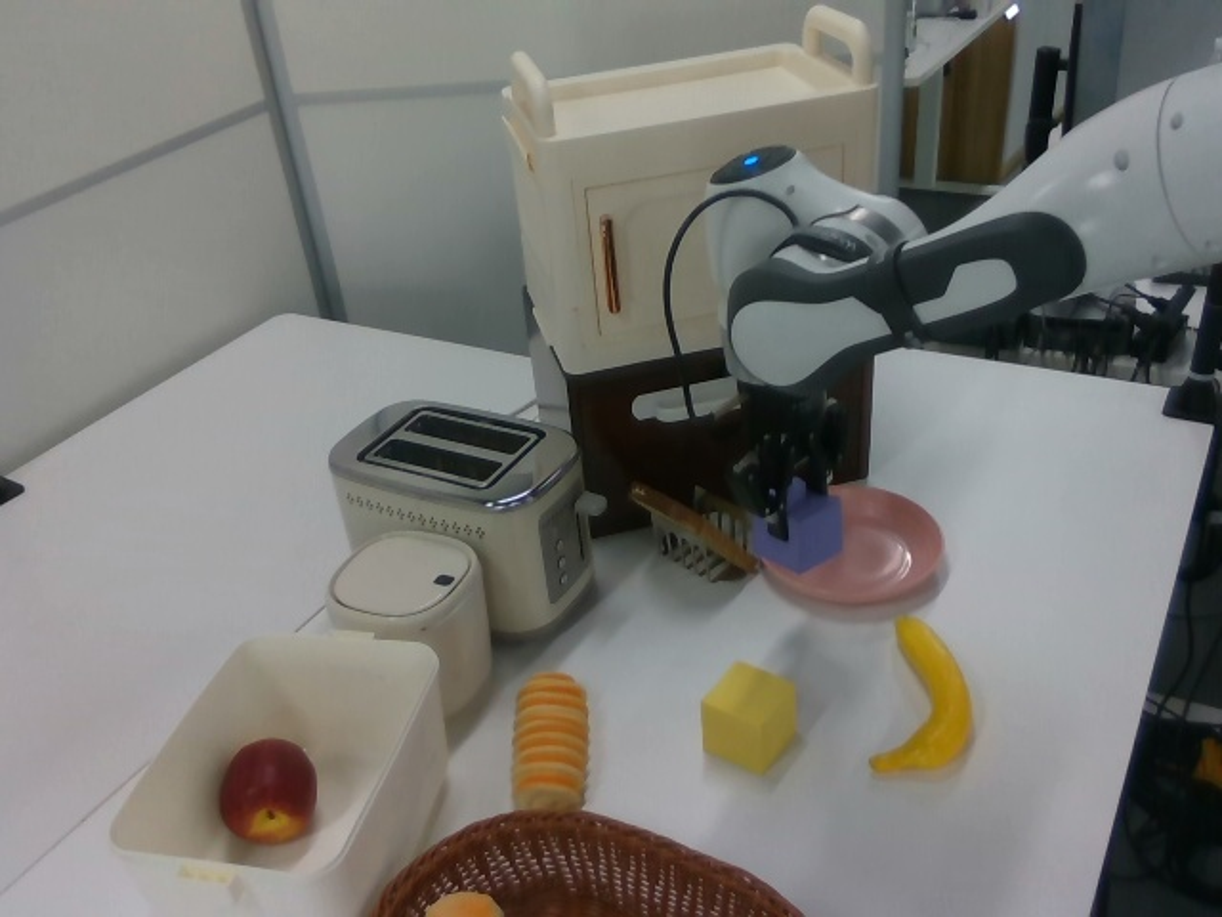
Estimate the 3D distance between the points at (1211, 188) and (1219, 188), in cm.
0.4
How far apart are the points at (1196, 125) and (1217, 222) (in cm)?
5.4
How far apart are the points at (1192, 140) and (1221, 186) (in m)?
0.03
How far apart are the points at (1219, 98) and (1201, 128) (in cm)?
1.8
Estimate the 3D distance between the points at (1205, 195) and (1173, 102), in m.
0.06
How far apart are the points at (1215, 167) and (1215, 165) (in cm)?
0.1
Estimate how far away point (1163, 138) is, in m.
0.64
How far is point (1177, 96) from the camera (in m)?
0.64
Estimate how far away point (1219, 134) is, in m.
0.62
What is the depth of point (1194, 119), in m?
0.63
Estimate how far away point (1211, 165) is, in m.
0.62
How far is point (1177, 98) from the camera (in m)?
0.64
